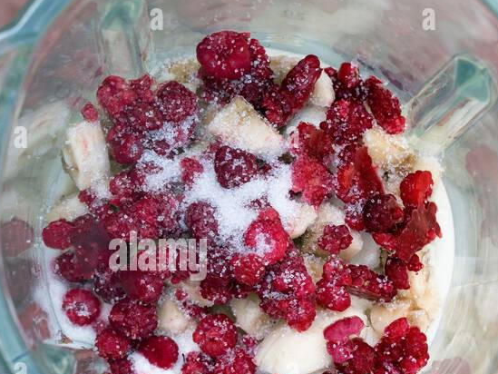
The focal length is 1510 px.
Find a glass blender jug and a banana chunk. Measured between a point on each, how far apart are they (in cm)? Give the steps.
Glass blender jug: pixel (445, 107), depth ~ 42.8 cm
Banana chunk: pixel (298, 347), depth ~ 40.1 cm
Difference across the image ~ 8.0 cm
Depth difference = 42.8 - 40.1 = 2.7 cm
Straight-line distance = sqrt(difference across the image**2 + depth difference**2) = sqrt(8.0**2 + 2.7**2) = 8.4 cm
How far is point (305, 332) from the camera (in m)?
0.399
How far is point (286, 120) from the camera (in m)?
0.414
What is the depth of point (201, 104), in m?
0.419
